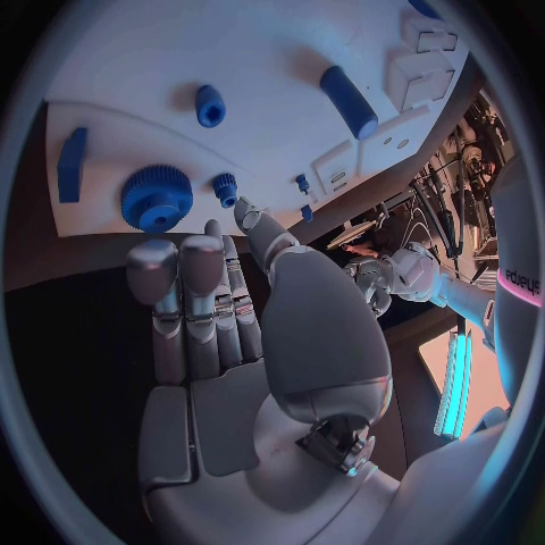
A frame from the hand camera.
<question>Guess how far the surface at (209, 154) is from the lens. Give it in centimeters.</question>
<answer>9.6 cm</answer>
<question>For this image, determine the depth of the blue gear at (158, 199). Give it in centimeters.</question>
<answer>8.7 cm</answer>
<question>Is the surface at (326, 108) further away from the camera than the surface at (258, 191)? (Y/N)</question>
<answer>N</answer>
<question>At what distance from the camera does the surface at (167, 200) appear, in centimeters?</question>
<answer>9.2 cm</answer>
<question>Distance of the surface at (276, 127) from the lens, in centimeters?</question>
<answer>9.3 cm</answer>
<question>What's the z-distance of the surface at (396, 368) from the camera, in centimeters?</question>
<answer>152.2 cm</answer>
